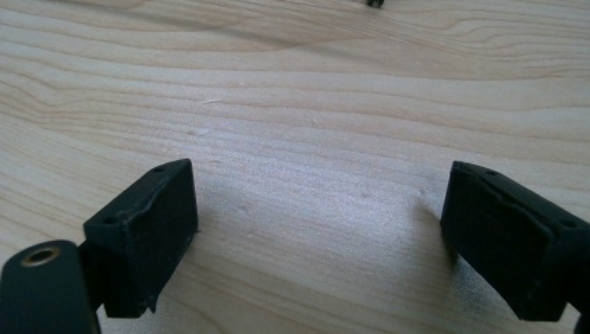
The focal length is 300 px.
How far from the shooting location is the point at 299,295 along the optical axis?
9.0cm

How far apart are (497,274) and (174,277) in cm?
8.6

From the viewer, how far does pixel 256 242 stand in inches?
3.81

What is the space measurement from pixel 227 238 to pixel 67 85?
98 mm

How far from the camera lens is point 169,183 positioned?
0.075 meters

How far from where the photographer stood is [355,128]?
116 mm

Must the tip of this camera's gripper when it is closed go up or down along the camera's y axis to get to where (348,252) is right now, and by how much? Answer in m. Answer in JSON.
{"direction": "down", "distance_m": 0.021}

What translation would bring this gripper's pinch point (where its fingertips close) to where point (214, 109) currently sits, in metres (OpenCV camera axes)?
(-0.040, -0.029, 0.008)

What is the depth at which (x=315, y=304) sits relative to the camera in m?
0.089

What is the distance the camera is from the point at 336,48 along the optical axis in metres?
0.136

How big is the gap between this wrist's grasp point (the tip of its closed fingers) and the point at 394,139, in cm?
3.4

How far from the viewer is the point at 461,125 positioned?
0.117 meters

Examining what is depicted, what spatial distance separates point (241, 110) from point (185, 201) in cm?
4.9

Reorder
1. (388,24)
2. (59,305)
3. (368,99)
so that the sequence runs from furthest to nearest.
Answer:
1. (388,24)
2. (368,99)
3. (59,305)

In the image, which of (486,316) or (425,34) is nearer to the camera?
(486,316)

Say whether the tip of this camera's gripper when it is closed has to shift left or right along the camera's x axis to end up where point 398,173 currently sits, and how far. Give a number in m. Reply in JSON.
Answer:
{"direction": "right", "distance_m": 0.028}

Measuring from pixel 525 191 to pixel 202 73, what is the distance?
0.391 feet

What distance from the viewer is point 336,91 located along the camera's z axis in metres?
0.125

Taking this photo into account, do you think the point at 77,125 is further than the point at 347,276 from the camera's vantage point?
Yes

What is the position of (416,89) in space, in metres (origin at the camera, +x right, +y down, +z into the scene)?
(0.051, -0.032, 0.125)

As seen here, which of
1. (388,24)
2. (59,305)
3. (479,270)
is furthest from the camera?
(388,24)

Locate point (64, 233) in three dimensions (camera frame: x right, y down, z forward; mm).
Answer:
(-75, 22, 98)

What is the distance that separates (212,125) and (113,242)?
0.066 m

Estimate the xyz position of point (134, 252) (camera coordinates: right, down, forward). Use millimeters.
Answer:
(-32, 17, 60)

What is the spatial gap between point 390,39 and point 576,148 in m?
0.085

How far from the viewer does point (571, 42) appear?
13.8 centimetres
